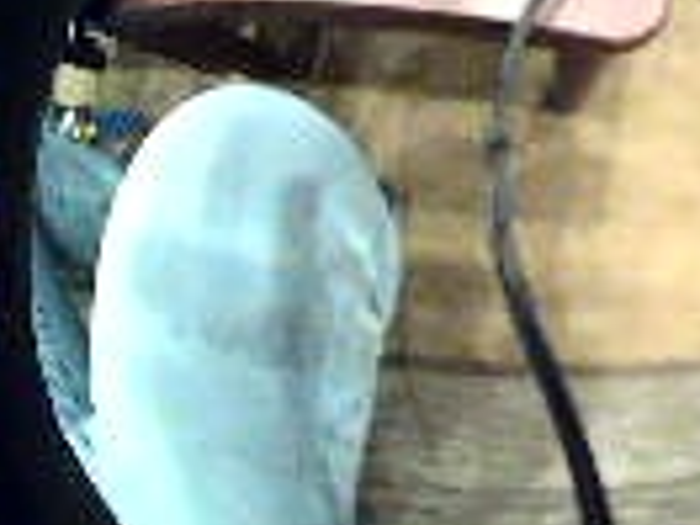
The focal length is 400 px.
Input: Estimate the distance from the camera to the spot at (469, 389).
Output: It's about 663 mm away.
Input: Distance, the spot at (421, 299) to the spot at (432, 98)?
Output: I get 350 mm.
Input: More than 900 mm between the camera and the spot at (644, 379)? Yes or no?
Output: No.
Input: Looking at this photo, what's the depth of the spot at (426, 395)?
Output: Around 664 mm.
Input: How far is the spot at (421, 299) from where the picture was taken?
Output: Close to 737 mm.
